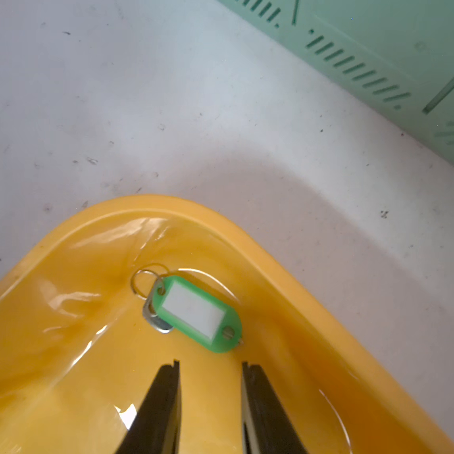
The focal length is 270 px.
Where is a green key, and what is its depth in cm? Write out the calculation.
Location: (184, 304)
Endpoints: (153, 286), (239, 340)
Apparent size = sqrt((239 - 153)^2 + (340 - 286)^2) = 102 px
True size ≈ 4.9 cm
Distance from the camera = focal length * true size / apparent size = 270 * 4.9 / 102 = 13.0 cm
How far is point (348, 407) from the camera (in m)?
0.12
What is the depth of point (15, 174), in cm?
17.5
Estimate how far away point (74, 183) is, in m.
0.17
